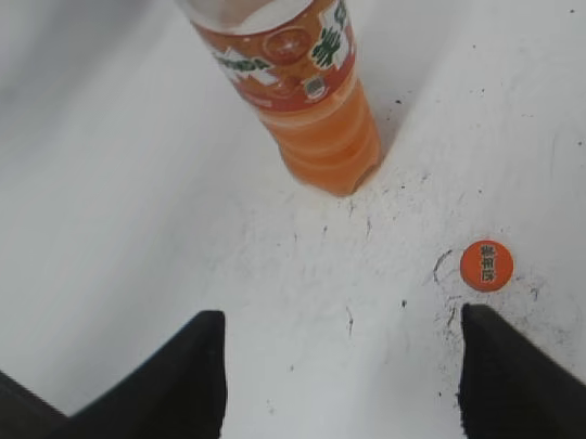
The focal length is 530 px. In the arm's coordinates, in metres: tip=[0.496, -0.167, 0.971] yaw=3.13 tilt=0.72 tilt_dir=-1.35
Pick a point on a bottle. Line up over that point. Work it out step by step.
Bottle: at (284, 51)
Where the gripper would land: (407, 372)
Error right in the image ≈ -0.029 m
Error up in the image ≈ 0.112 m
Image right, in the arm's axes = (cos(yaw), sin(yaw)) = (cos(3.13), sin(3.13)) = (-1.000, 0.012)
Image up, in the arm's axes = (-sin(yaw), cos(yaw)) = (-0.012, -1.000)
Move = error right × image right + error up × image up = -0.029 × (-1.000, 0.012) + 0.112 × (-0.012, -1.000) = (0.028, -0.112) m
Goal = tip + move = (0.496, -0.167) + (0.028, -0.112) = (0.524, -0.279) m
Length of the move = √(0.028² + (-0.112)²) = 0.115 m
Lined up to begin with (within 0.02 m)? 0.115 ≥ 0.02, so no
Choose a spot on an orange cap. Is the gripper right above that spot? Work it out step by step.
Orange cap: at (487, 266)
Where the gripper would land: (407, 372)
Error right in the image ≈ 0.049 m
Error up in the image ≈ 0.058 m
Image right, in the arm's axes = (cos(yaw), sin(yaw)) = (cos(3.13), sin(3.13)) = (-1.000, 0.012)
Image up, in the arm's axes = (-sin(yaw), cos(yaw)) = (-0.012, -1.000)
Move = error right × image right + error up × image up = 0.049 × (-1.000, 0.012) + 0.058 × (-0.012, -1.000) = (-0.050, -0.057) m
Goal = tip + move = (0.496, -0.167) + (-0.050, -0.057) = (0.446, -0.224) m
Length of the move = √((-0.050)² + (-0.057)²) = 0.076 m
Lined up (within 0.02 m)? 0.076 ≥ 0.02, so no
